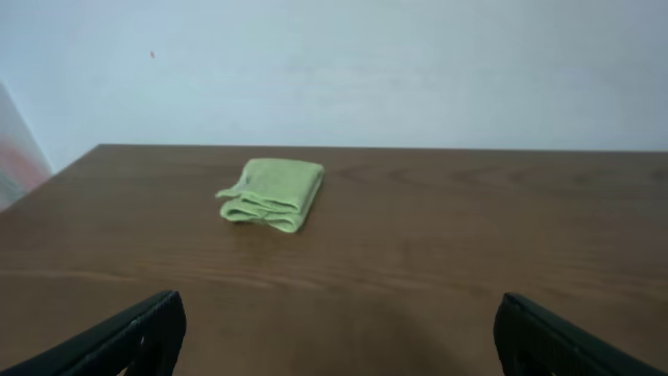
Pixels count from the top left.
### How far apart sideways are the gripper tips and the cloth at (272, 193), and in what direction, in m? Format: JSON Use signs: + is right.
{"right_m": -0.088}

### Guess how far the cloth is from the lens. Measure in m. Format: JSON
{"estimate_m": 0.472}

